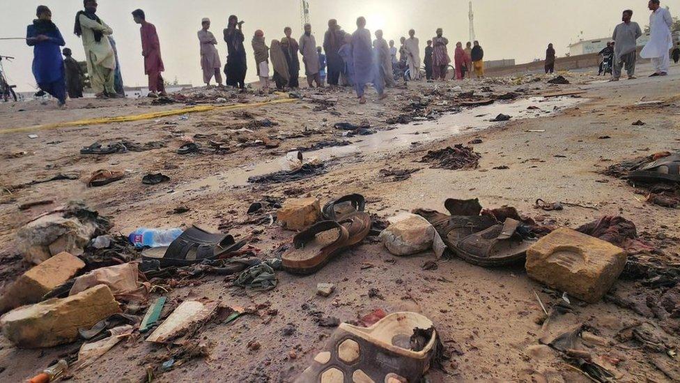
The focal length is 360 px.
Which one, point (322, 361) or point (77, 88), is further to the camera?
point (77, 88)

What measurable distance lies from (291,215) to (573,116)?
5.07m

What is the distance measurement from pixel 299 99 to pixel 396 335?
8.76 metres

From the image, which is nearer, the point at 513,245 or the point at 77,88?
the point at 513,245

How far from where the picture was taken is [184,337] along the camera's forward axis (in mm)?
1463

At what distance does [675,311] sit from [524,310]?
0.50 metres

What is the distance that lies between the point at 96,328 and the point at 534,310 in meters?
1.81

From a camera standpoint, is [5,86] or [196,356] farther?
[5,86]

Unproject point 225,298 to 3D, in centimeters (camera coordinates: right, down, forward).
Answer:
(-55, 51, 172)

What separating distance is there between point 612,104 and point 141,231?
7.33 meters

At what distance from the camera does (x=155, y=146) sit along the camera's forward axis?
18.5 ft

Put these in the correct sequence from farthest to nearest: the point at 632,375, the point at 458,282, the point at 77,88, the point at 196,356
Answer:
1. the point at 77,88
2. the point at 458,282
3. the point at 196,356
4. the point at 632,375

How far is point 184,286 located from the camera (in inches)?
74.7

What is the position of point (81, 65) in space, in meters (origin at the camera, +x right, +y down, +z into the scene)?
(-8.30, -4.06, 11.60)

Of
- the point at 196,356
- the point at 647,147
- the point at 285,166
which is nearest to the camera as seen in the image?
the point at 196,356

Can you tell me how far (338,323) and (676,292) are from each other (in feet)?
4.27

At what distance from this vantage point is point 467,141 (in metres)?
4.72

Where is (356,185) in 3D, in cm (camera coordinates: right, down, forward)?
(15, -6, 339)

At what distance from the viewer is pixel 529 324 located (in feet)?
4.37

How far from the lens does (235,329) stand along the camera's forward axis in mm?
1487

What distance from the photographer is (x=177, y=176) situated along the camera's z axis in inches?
181

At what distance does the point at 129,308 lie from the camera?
1.70 m

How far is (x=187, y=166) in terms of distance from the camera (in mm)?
5008
